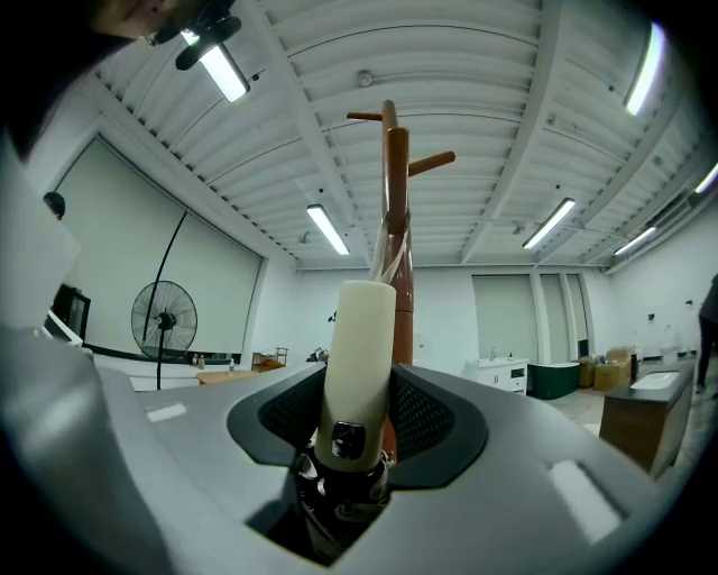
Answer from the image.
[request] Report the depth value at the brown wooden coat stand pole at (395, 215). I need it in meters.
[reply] around 0.15 metres
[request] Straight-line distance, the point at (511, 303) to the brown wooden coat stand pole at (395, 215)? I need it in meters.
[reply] around 3.94 metres
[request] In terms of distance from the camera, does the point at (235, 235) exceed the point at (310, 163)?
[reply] yes
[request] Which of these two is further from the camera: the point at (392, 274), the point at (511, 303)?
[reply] the point at (511, 303)
